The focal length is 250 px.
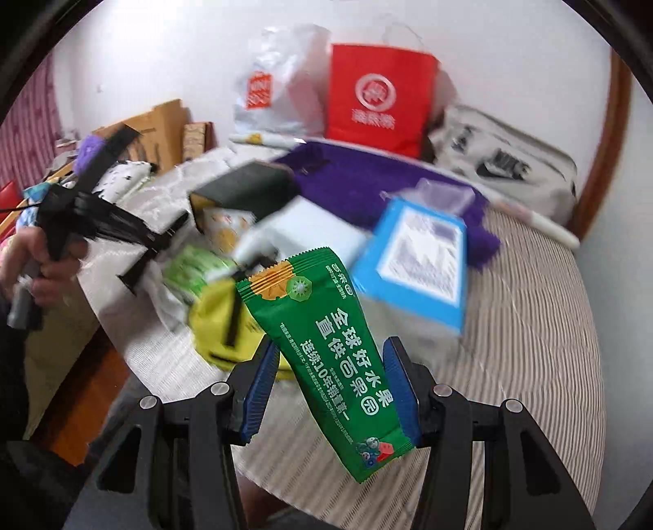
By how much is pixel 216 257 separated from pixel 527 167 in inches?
22.10

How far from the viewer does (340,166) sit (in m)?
0.464

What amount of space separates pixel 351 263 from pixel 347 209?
12.5 centimetres

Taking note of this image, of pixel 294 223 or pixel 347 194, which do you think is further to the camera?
pixel 347 194

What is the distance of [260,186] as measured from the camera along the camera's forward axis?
0.900 ft

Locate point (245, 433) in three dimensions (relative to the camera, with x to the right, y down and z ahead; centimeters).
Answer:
(-2.6, 4.8, 6.3)

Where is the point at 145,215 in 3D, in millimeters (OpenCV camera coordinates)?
(-318, -106, 335)

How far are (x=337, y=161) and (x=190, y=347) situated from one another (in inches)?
16.94

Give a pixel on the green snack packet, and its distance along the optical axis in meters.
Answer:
(326, 338), 0.112 meters

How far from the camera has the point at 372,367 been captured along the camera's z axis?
0.113 meters

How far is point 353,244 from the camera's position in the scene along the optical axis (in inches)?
8.84

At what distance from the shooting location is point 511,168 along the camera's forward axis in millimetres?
374

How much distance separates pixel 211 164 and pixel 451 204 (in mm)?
498

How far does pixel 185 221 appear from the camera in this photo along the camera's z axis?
0.292 m

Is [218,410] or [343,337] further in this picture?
[343,337]

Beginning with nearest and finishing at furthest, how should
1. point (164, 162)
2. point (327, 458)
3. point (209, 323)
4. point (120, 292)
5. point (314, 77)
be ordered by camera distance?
point (327, 458) → point (209, 323) → point (120, 292) → point (314, 77) → point (164, 162)

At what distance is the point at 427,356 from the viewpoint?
0.188 meters

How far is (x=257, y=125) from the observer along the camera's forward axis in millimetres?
532
